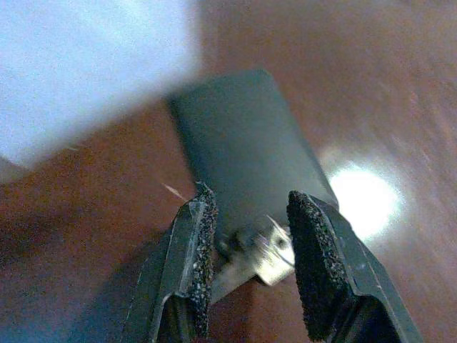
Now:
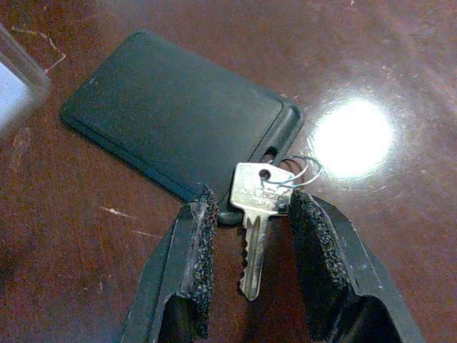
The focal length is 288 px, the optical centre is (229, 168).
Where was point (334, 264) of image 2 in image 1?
on the gripper
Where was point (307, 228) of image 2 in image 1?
on the gripper
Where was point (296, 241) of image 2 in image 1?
on the gripper
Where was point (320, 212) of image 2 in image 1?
on the gripper
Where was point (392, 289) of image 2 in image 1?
on the gripper
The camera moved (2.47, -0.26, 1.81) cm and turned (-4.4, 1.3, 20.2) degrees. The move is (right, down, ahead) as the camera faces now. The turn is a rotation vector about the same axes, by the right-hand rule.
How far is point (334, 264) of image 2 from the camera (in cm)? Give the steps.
Match in image 1: it moves with the camera, so can't triangulate
Depth ≈ 6.9 cm
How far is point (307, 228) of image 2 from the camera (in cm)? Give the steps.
Match in image 1: it moves with the camera, so can't triangulate
Depth ≈ 8.4 cm
